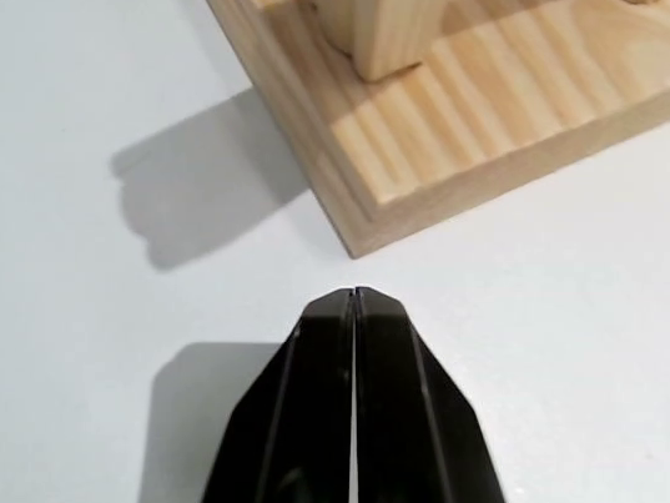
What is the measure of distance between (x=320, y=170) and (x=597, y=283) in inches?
3.99

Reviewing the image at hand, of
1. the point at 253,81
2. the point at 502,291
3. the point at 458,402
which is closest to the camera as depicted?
the point at 458,402

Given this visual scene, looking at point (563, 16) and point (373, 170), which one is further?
point (563, 16)

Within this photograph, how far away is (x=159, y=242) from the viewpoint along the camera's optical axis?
0.405 feet

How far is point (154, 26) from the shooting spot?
0.517 ft

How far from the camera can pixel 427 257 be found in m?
0.125

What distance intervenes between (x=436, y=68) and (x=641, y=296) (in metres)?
0.103

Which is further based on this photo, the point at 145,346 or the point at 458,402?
the point at 145,346

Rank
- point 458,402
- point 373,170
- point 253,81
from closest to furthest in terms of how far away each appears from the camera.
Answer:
point 458,402
point 373,170
point 253,81

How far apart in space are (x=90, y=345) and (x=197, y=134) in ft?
0.253

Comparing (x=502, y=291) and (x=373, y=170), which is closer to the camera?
(x=373, y=170)

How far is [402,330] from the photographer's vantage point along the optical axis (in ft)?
0.242

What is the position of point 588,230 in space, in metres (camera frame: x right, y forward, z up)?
(0.091, 0.132, 0.008)

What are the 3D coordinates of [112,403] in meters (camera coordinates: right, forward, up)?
(-0.061, 0.105, -0.042)

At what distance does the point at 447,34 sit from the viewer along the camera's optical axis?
0.402ft

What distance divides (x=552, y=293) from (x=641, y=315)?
0.104 ft

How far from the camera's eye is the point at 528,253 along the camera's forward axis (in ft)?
0.418

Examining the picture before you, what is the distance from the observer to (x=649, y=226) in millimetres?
134

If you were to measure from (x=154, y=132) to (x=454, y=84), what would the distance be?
102mm

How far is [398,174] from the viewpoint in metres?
0.100

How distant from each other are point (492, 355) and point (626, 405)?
0.146ft

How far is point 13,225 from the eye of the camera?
0.123 m

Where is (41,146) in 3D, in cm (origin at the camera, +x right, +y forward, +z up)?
(-9.8, 13.4, 3.5)
